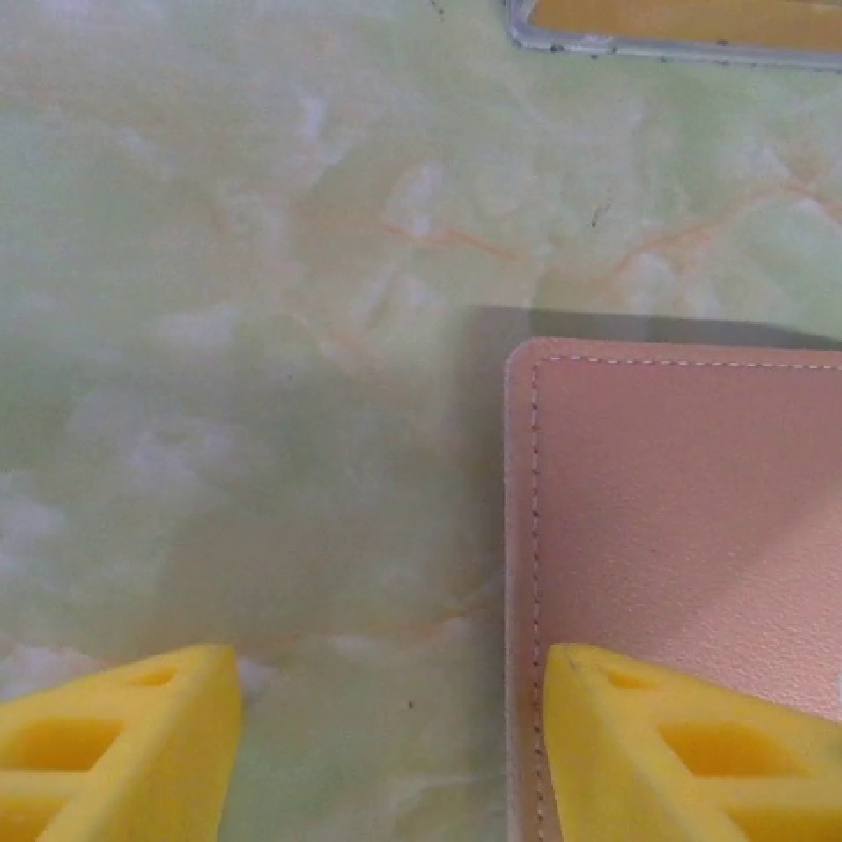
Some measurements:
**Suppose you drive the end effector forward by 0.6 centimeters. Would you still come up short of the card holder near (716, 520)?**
yes

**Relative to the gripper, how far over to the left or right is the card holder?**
Probably 5.0 centimeters right.

